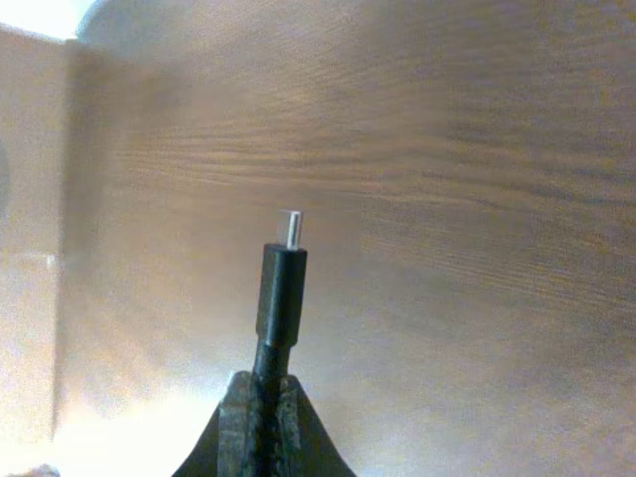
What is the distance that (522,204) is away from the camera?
0.14m

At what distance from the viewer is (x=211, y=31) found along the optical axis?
0.30 meters

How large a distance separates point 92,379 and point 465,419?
1.853ft

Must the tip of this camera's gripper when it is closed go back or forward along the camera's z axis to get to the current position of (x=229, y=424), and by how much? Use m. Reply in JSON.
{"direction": "back", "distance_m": 0.028}

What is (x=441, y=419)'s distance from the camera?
15.8 cm

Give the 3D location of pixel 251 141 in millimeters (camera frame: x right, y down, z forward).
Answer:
(-41, -59, 260)

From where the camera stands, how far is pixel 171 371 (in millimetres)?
348

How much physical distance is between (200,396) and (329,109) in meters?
0.22

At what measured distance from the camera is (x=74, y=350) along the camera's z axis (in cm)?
65.5

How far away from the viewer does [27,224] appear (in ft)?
2.46

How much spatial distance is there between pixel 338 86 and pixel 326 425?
0.16m

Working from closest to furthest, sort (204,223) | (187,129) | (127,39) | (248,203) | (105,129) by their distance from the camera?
1. (248,203)
2. (204,223)
3. (187,129)
4. (127,39)
5. (105,129)

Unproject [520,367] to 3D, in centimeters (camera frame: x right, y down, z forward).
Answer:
(6.1, 4.0, 13.8)

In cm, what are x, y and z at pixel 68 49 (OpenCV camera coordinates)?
(-46.3, -35.1, 74.7)

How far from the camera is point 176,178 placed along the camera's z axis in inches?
13.67

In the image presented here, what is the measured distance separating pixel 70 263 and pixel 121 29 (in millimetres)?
402

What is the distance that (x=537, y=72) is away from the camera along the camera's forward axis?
13.6 cm

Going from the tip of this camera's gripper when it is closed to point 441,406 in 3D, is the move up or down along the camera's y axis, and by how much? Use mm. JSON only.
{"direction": "down", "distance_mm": 25}

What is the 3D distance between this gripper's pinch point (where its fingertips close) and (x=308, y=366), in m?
0.12

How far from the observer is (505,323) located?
0.14 m

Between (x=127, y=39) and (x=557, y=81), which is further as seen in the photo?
(x=127, y=39)

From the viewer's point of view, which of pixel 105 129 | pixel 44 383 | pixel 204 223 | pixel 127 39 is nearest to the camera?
pixel 204 223

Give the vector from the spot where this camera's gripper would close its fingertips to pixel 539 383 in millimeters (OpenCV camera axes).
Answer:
(75, 8, 39)

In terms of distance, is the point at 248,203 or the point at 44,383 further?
the point at 44,383

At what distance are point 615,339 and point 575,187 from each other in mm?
42

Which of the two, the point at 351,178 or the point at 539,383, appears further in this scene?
the point at 351,178

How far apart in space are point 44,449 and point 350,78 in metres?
0.99
